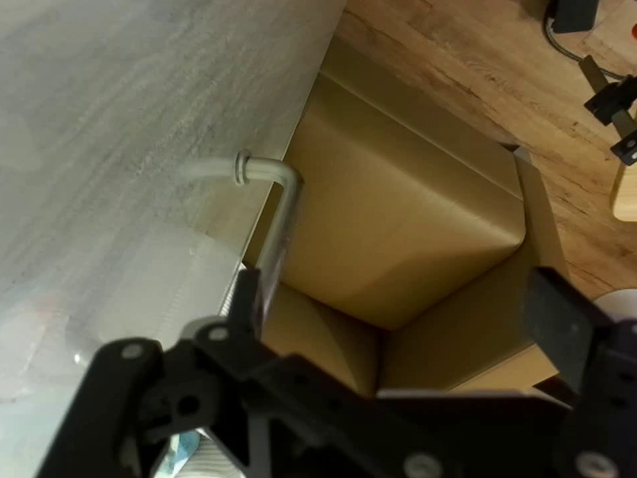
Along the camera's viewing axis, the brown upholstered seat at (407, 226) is 936 mm out.
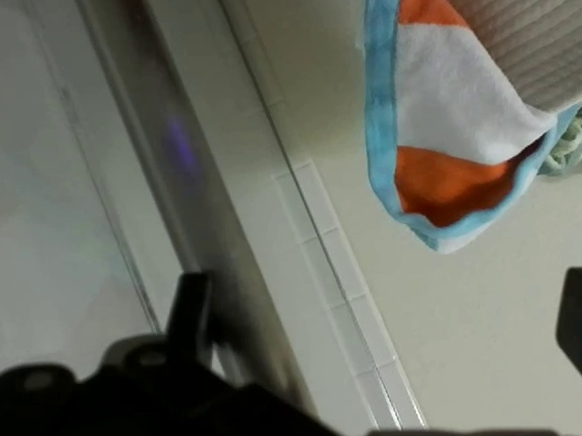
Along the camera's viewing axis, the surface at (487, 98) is 432 mm out.
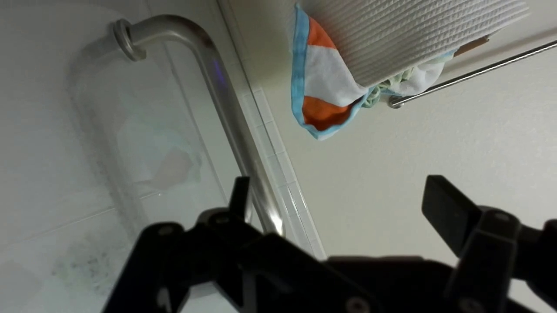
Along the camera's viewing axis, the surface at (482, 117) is 1054 mm out.
